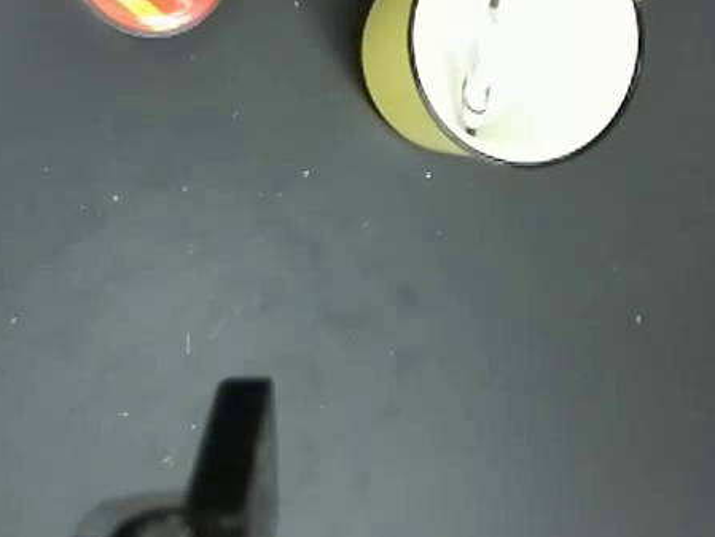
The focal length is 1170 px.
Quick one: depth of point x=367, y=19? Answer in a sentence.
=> Point x=367, y=19 appears at a camera distance of 50.1 centimetres.
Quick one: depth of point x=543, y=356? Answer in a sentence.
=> Point x=543, y=356 appears at a camera distance of 55.5 centimetres.
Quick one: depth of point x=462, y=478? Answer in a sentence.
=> Point x=462, y=478 appears at a camera distance of 55.1 centimetres.
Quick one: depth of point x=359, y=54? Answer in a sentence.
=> Point x=359, y=54 appears at a camera distance of 51.1 centimetres.
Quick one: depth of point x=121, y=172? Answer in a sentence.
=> Point x=121, y=172 appears at a camera distance of 48.9 centimetres.
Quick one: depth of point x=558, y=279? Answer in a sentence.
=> Point x=558, y=279 appears at a camera distance of 55.2 centimetres.
